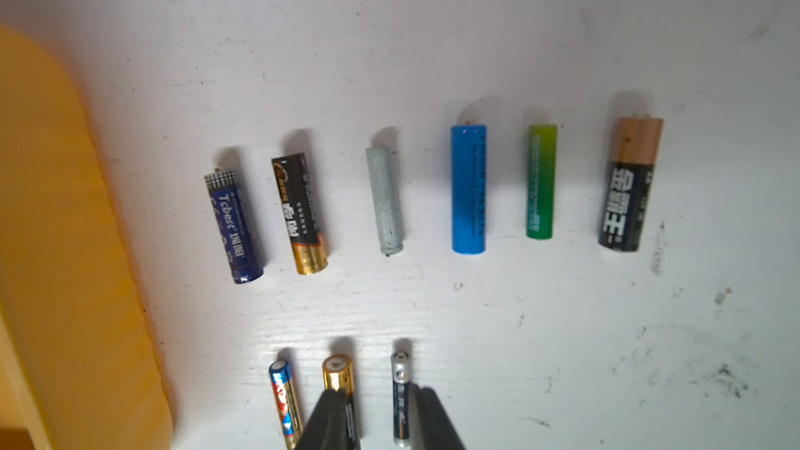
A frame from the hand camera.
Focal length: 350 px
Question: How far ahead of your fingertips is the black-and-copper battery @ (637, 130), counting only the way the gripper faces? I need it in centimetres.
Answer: I'd say 6.5 centimetres.

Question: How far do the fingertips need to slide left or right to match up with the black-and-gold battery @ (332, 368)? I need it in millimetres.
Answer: It's 19 millimetres left.

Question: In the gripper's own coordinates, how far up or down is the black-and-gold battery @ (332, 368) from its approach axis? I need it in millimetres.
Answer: The TCP, moving up or down in the gripper frame to center on the black-and-gold battery @ (332, 368), needs to go 45 millimetres down.

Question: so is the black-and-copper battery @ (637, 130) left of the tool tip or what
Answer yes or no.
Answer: No

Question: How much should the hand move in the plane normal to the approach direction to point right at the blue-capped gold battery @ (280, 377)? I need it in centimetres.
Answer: Move the gripper 4.4 centimetres left and 5.4 centimetres down.

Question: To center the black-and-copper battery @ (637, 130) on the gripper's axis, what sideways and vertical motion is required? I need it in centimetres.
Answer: Move 9.6 centimetres right and 5.4 centimetres up.

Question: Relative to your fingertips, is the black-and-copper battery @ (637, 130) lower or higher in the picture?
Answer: The black-and-copper battery @ (637, 130) is higher in the picture.

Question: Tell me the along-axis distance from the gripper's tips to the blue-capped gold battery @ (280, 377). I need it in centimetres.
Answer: Roughly 5.2 centimetres ahead of the tips.

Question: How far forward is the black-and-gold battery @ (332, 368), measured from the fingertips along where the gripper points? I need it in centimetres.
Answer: Close to 5.0 centimetres.

